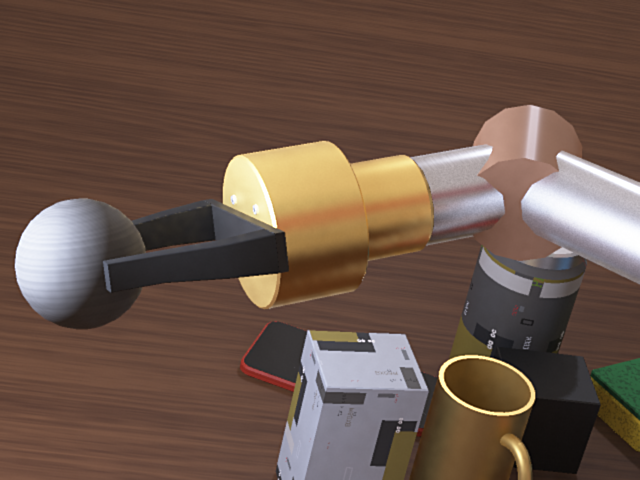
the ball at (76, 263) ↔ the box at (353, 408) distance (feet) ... 1.1
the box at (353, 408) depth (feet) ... 3.5
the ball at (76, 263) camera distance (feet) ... 2.6
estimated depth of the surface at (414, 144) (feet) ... 5.5
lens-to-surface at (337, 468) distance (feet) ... 3.6
